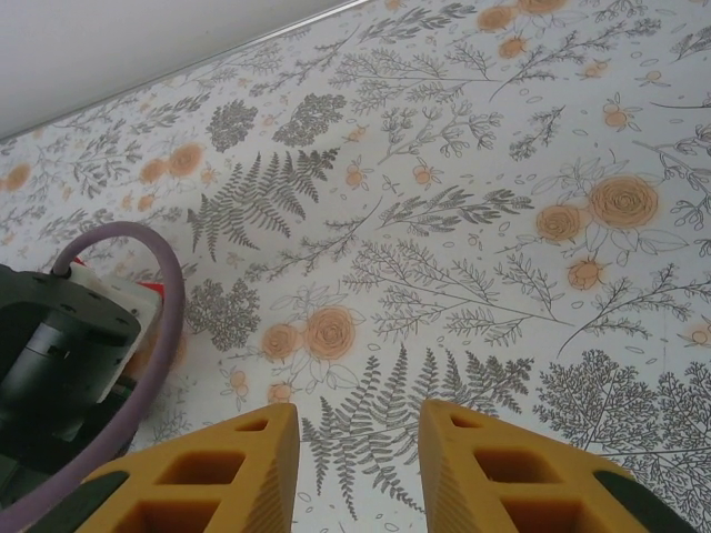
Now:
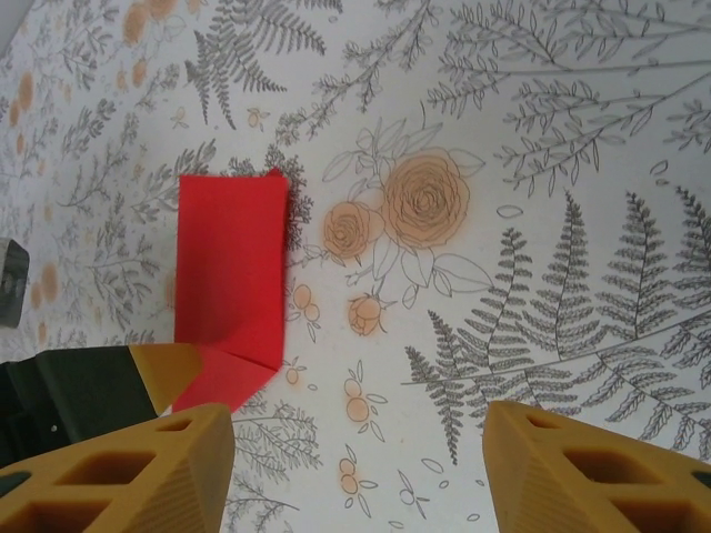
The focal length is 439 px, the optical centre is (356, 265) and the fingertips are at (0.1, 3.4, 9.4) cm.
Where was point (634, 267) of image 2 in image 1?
[426, 383]
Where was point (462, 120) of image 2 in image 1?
[358, 295]
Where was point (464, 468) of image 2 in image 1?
[324, 497]
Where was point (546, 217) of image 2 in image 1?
[390, 352]
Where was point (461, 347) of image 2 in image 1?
[335, 419]
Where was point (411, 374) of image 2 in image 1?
[302, 436]
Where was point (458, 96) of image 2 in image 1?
[358, 282]
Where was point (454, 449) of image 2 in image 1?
[320, 484]
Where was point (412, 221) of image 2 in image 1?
[321, 343]
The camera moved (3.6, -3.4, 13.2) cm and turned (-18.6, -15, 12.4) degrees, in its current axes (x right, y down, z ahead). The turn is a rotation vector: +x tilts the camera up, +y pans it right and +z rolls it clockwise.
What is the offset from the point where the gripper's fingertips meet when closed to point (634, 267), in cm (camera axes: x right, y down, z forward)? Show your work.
In image 1: (426, 383)
Lens distortion: small
Without the rotation = (426, 383) rotated by (18.6, 15, -12.4) degrees = (558, 210)
Parallax in x = 558 - 634 = -76 px
Pixels from centre = 558 - 356 = 202 px
Depth = (focal length * move right - pixels from centre * move ahead) / parallax = (439 * 3.6 - 202 * 13.2) / (-76) = (1580.4 - 2666.4) / (-76) = -1086 / (-76) = 14.3 cm
Right of the camera: about 9.2 cm
Down from the camera: about 0.0 cm
Offset = (right, down, depth) - fingertips = (9.2, 0.0, 14.3) - (0.1, 3.4, 9.4) = (9.1, -3.4, 4.9) cm
Between the fingers? no
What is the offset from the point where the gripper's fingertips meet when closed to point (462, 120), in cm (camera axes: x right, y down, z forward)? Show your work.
In image 1: (358, 295)
Lens distortion: small
Without the rotation = (358, 295) rotated by (18.6, 15, -12.4) degrees = (469, 134)
Parallax in y = 134 - 120 = 14 px
Pixels from centre = 134 - 265 = -131 px
Depth = (focal length * move down - pixels from centre * move ahead) / parallax = (439 * (-3.4) - (-131) * 13.2) / 14 = (-1492.6 - (-1729.2)) / 14 = 236.6 / 14 = 16.9 cm
Right of the camera = (x - centre x) * depth / focal length = (462 - 356) * 16.9 / 439 = 4.1 cm
Down from the camera = (y - centre y) * depth / focal length = (120 - 265) * 16.9 / 439 = -5.6 cm
Offset = (right, down, depth) - fingertips = (4.1, -5.6, 16.9) - (0.1, 3.4, 9.4) = (4.0, -9.0, 7.5) cm
Between the fingers? no
